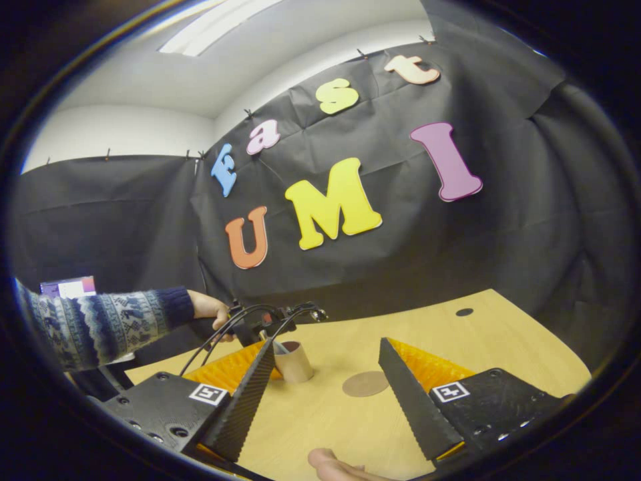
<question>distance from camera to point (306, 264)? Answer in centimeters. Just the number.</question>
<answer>84.9</answer>
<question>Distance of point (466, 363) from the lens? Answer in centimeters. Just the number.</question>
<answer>25.4</answer>
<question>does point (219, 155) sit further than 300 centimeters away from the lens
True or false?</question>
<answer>False</answer>
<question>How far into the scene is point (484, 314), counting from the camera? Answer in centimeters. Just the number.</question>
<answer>40.5</answer>
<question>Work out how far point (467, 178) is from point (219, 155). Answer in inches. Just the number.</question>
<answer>57.7</answer>
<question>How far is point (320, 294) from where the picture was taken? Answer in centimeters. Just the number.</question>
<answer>83.0</answer>
